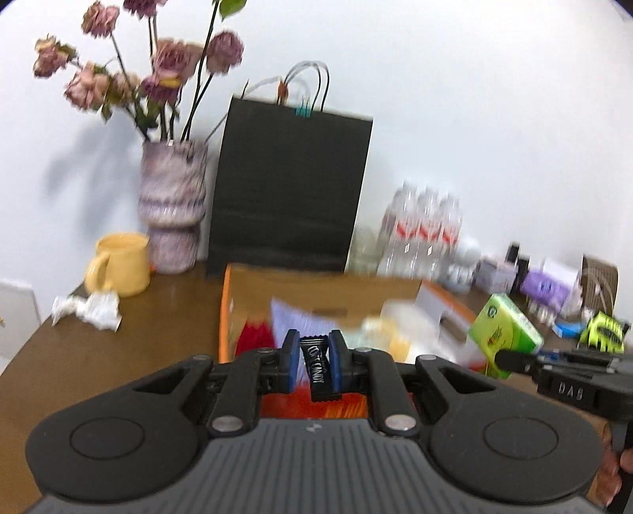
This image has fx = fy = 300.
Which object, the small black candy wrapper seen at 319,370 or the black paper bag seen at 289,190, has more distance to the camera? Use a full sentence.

Of the small black candy wrapper seen at 319,370 and the black paper bag seen at 289,190, the more remote from the camera is the black paper bag.

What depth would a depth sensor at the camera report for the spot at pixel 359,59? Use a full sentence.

The spot at pixel 359,59 has a depth from the camera of 52.6 centimeters.

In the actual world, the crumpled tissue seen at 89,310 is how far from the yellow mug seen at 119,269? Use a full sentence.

Going straight from the crumpled tissue seen at 89,310 to the yellow mug seen at 119,269 covers 8.9 centimeters.

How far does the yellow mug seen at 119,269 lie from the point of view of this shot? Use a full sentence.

The yellow mug seen at 119,269 lies at roughly 38.7 centimeters from the camera.

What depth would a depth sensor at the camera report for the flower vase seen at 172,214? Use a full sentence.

The flower vase seen at 172,214 appears at a camera distance of 46.5 centimeters.

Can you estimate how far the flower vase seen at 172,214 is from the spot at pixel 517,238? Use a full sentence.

Measured point to point, the spot at pixel 517,238 and the flower vase seen at 172,214 are 93.7 centimeters apart.

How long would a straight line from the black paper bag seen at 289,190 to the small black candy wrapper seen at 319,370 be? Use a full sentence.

Taking depth into account, the black paper bag seen at 289,190 and the small black candy wrapper seen at 319,370 are 42.6 centimeters apart.

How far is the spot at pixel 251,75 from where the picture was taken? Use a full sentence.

Relative to the camera, the spot at pixel 251,75 sits at a depth of 50.6 centimeters.

